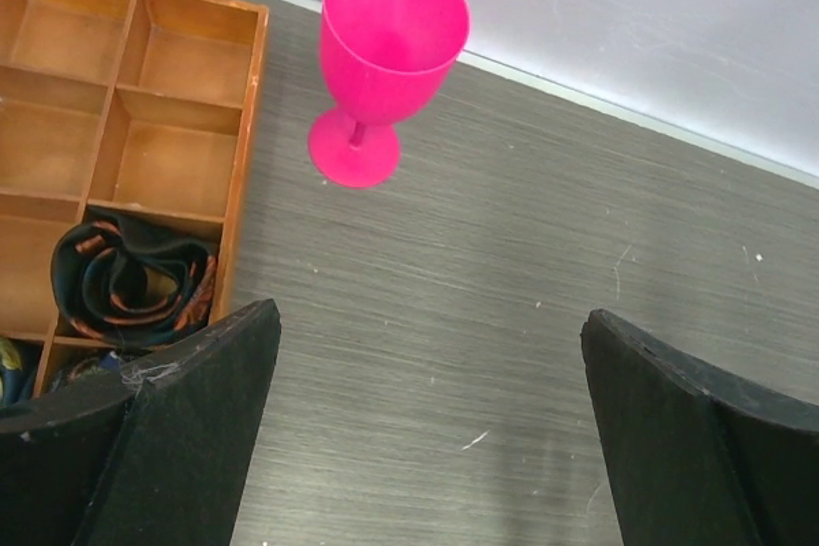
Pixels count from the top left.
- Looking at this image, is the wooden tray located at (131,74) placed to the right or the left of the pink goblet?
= left
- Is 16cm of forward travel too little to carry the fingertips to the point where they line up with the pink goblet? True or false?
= True.
